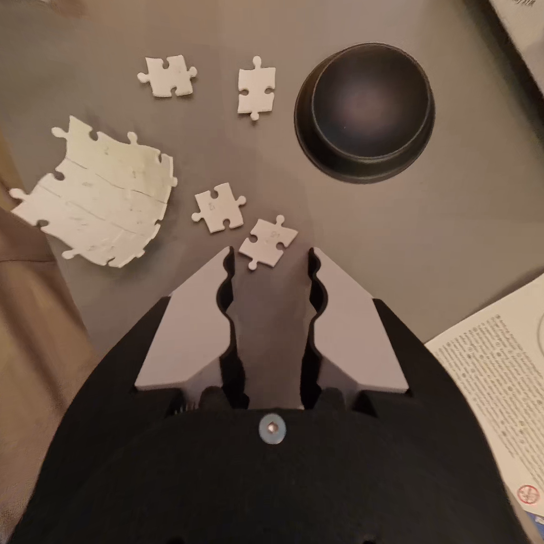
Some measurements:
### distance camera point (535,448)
About 14.3 centimetres.

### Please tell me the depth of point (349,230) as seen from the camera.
About 15.4 centimetres.

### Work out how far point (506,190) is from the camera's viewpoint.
About 14.8 centimetres.

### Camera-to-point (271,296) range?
About 15.5 centimetres.

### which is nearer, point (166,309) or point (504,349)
Point (166,309).

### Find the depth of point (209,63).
About 16.0 centimetres.

